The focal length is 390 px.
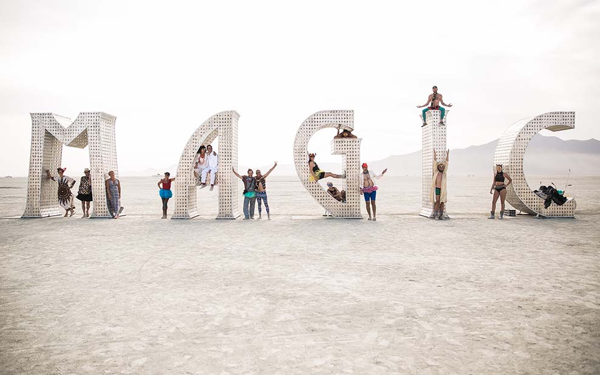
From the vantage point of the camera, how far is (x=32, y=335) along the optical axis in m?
4.13

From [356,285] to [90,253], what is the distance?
19.0 feet

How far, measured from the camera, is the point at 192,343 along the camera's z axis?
3912mm

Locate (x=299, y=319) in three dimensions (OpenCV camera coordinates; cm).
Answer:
(-1, 153, 452)

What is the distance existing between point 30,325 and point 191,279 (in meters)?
2.25

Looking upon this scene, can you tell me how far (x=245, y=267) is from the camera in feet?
22.9

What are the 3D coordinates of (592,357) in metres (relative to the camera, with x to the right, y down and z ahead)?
(2.71, 1.57, 3.61)

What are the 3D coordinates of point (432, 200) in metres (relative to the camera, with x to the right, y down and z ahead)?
(4.69, 0.45, 13.84)

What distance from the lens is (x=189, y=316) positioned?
460 centimetres

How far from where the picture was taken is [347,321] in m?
4.45

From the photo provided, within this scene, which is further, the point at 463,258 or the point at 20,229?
the point at 20,229

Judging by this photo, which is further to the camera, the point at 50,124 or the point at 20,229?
the point at 50,124

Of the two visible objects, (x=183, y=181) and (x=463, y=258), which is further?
(x=183, y=181)

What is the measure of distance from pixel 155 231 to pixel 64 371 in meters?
7.98

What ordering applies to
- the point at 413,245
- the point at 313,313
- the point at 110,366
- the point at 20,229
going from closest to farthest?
the point at 110,366, the point at 313,313, the point at 413,245, the point at 20,229

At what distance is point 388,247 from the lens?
345 inches

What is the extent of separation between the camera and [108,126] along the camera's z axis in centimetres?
1466

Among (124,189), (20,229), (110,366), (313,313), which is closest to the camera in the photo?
(110,366)

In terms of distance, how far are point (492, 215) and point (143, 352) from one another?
13.1 metres

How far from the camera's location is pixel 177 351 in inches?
147

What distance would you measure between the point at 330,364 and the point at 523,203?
13.1m

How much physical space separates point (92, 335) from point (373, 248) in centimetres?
591

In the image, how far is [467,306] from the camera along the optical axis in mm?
4926
